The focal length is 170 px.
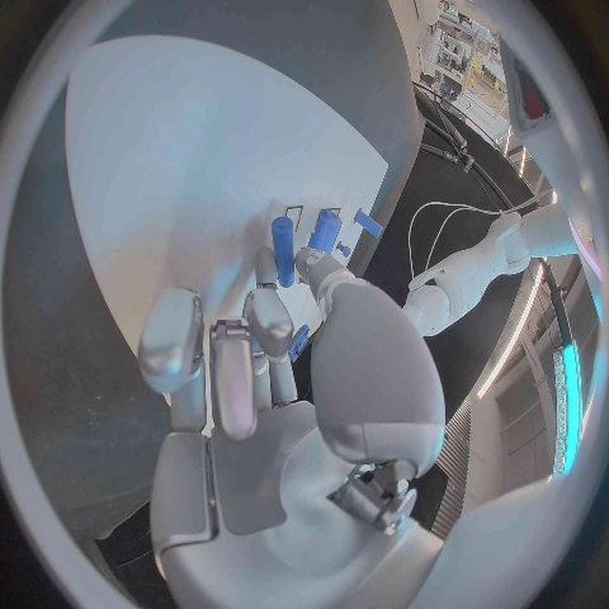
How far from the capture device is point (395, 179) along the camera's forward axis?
1.187 feet

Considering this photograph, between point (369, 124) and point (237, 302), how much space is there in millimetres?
216

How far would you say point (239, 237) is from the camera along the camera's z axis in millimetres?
107

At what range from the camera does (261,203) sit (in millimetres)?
106

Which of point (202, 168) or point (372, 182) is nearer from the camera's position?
point (202, 168)

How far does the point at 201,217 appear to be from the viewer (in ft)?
0.257

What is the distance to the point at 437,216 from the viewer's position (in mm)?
483

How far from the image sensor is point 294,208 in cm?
12.1

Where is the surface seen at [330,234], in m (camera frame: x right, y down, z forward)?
(0.029, -0.050, 0.149)

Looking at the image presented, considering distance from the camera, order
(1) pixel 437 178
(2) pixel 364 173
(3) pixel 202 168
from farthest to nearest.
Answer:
(1) pixel 437 178, (2) pixel 364 173, (3) pixel 202 168

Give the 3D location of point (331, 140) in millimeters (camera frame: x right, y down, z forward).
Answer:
(29, -113, 121)

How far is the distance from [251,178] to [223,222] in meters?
0.027

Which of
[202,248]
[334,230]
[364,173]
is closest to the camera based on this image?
[202,248]

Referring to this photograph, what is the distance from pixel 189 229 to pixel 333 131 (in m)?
0.129

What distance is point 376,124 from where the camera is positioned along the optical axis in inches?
6.23

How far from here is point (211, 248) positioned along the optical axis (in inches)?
3.67

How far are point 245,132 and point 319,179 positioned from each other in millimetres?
83

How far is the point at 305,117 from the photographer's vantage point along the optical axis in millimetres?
90

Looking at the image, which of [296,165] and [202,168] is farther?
[296,165]

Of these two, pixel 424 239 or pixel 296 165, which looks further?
pixel 424 239

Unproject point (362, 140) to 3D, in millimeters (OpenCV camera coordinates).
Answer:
(73, -150, 155)
